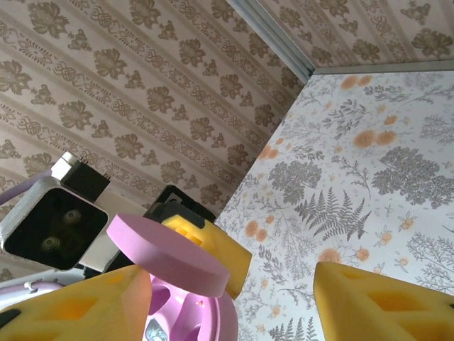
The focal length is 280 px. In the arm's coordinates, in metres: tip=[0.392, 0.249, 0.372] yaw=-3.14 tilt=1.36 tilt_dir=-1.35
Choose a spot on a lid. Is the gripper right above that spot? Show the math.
Lid: pixel (177, 256)
Where the gripper would land: (232, 275)
Gap right in the image ≈ -0.008 m
Gap up in the image ≈ 0.004 m
Image right, in the arm's axes = (cos(yaw), sin(yaw)) = (cos(-3.14), sin(-3.14)) = (-1.000, -0.002)
Image up, in the arm's axes = (-sin(yaw), cos(yaw)) = (0.002, -1.000)
Move = gap right · image right + gap up · image up = -0.008 · (-1.000, -0.002) + 0.004 · (0.002, -1.000) = (0.008, -0.004) m
Target = tip + move = (0.392, 0.249) + (0.008, -0.004) = (0.400, 0.245) m
Length of the move = √(0.008² + (-0.004)²) = 0.009 m
Lined up (within 0.02 m)? 0.009 < 0.02, so yes
